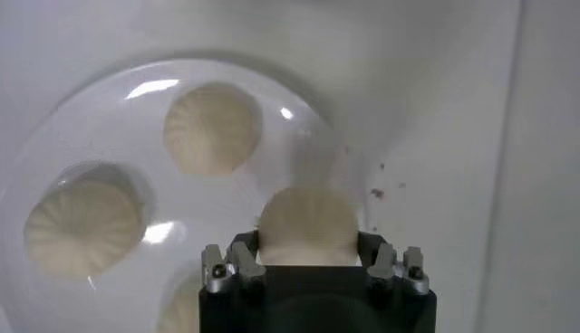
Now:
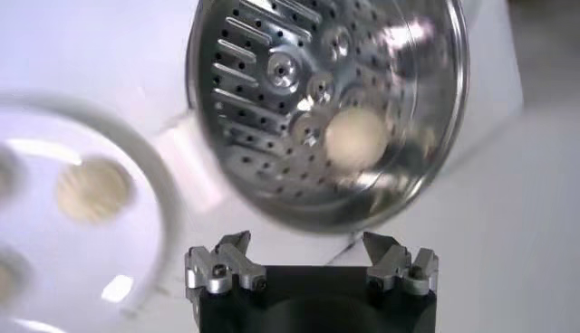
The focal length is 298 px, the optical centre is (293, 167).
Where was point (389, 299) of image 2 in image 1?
on the gripper
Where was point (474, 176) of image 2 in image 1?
out of view
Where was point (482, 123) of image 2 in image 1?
out of view
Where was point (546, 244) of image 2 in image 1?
out of view
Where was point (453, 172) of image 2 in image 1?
out of view
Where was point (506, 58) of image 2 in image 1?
out of view
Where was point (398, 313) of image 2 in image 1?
on the gripper
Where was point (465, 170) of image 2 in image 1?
out of view
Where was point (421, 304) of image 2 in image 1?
on the gripper
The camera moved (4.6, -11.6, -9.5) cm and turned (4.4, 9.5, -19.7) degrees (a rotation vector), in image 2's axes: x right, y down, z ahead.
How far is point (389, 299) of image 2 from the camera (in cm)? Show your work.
Same point in image 1: it moves with the camera, so can't triangulate
Depth by eye ≈ 14.1 cm
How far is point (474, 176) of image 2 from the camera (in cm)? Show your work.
Same point in image 1: out of view, so can't triangulate
Depth by eye ≈ 48.1 cm
